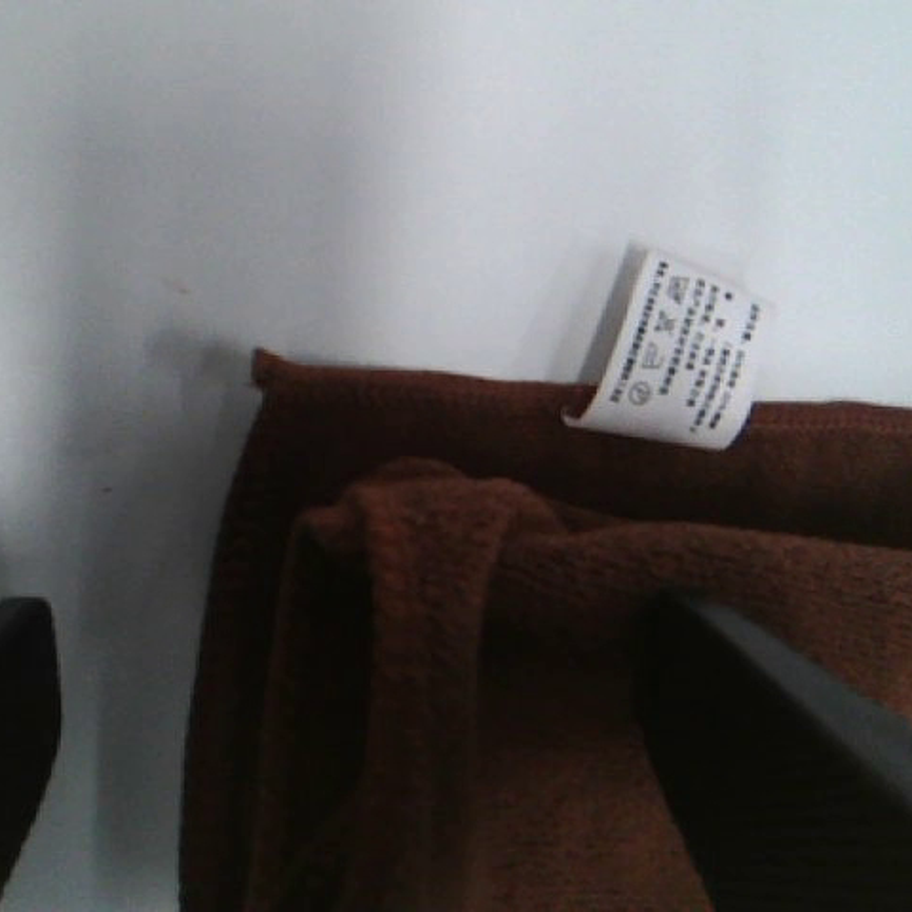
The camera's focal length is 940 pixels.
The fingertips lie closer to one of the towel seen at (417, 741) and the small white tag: the towel.
